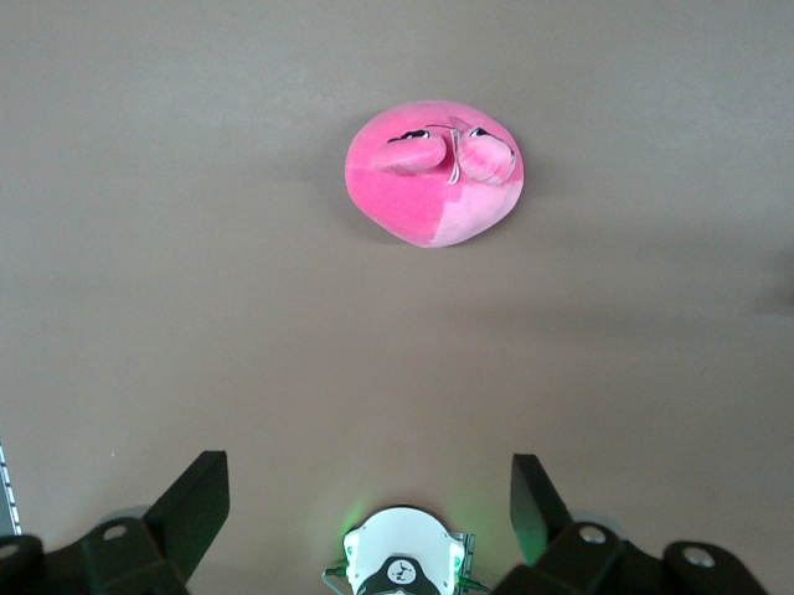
Input: As seen by the hand camera, should the hand move up or down to line up on the pink toy?
Output: up
Input: Is the target, the pink toy, left or right of where the fingers are?
Output: right
Input: how far forward must the claw go to be level with the pink toy
Measure in millimeters.
Output: 271 mm
